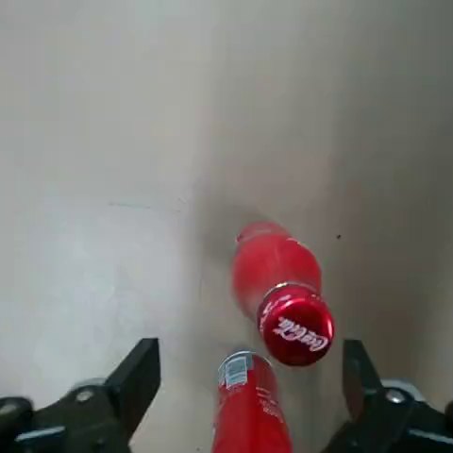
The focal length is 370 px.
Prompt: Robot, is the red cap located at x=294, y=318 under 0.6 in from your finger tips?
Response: Nope.

